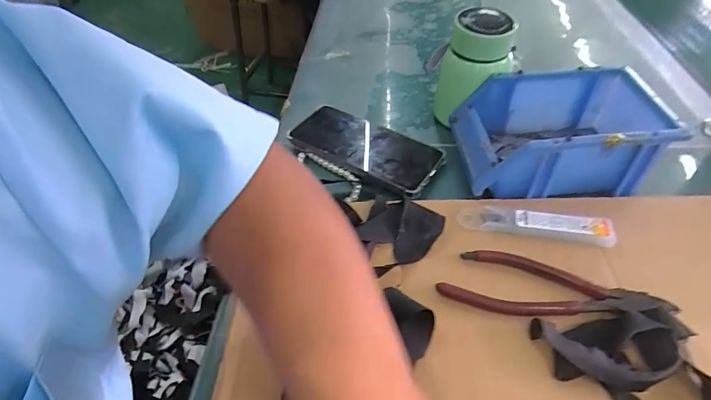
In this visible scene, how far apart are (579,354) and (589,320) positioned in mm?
40

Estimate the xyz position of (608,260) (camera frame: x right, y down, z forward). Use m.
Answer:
(0.208, 0.049, 0.326)

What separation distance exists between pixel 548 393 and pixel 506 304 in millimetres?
63

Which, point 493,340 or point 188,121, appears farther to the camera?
point 493,340

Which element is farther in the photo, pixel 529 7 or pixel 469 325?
pixel 529 7

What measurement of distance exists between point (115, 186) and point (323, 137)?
295 millimetres

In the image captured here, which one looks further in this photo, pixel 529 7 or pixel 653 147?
pixel 529 7

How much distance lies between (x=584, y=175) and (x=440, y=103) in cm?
19.0

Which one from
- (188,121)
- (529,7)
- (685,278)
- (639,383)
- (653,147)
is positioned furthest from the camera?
(529,7)

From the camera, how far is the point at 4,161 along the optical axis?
14.8 cm

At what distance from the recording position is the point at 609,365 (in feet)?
0.841

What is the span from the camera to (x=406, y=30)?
709mm

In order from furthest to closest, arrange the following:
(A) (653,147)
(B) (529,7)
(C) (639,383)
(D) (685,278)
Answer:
(B) (529,7)
(A) (653,147)
(D) (685,278)
(C) (639,383)

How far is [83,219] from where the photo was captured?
16.9 cm

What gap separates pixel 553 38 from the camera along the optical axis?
95.8 centimetres

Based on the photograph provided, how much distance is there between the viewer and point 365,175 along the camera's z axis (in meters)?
0.411

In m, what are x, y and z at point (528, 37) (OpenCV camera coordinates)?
(0.425, -0.398, 0.979)

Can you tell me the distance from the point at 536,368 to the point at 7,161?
0.307 m

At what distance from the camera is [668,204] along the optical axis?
362 mm

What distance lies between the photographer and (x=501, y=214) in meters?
0.356

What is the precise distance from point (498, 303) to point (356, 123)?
10.09 inches

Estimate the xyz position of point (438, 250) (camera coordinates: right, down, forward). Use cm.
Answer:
(7.1, 4.2, 33.8)

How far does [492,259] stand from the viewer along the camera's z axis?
329 mm
